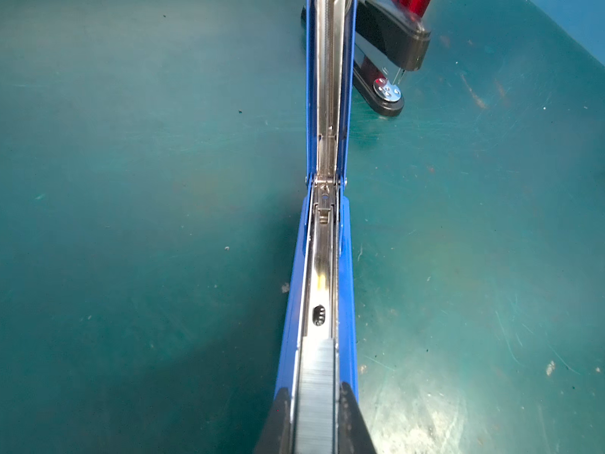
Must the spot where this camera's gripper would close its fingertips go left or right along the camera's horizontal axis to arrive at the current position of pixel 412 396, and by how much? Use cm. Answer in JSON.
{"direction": "right", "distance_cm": 6.1}

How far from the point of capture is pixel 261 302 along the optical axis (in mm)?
145

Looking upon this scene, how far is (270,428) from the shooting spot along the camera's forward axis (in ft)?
0.204

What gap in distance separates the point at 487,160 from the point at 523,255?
9.1 centimetres

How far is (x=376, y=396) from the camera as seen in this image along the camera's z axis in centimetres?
13.4

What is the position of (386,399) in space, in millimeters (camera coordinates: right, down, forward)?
(47, 90, 134)

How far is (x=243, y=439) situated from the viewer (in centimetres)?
11.5

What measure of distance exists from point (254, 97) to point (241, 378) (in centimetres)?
19.2

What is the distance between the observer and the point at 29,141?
0.162 meters

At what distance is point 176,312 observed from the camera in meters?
0.134

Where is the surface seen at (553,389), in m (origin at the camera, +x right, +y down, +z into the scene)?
(0.165, 0.099, 0.154)

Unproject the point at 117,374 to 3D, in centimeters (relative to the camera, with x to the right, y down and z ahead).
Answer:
(-8.7, 6.5, 11.8)

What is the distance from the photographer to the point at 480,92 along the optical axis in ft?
0.948

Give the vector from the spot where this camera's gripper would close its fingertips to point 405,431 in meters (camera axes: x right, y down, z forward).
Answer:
(0.054, 0.046, 0.039)

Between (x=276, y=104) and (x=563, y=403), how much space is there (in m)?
0.283

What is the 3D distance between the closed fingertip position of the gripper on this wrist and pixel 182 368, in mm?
70

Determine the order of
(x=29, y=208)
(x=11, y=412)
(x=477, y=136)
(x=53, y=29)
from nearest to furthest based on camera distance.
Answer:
1. (x=11, y=412)
2. (x=29, y=208)
3. (x=53, y=29)
4. (x=477, y=136)

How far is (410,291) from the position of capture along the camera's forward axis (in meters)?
0.166

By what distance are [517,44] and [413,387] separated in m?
0.455

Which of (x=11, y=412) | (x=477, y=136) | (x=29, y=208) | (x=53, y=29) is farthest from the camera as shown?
(x=477, y=136)

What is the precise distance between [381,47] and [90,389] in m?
0.282

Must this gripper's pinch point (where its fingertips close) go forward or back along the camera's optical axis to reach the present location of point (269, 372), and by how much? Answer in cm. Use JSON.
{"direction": "forward", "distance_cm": 4.0}

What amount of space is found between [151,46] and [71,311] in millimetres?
195

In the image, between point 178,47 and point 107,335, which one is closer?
point 107,335

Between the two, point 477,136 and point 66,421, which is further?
point 477,136

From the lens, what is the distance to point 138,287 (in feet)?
0.449

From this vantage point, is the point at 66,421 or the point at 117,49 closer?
the point at 66,421
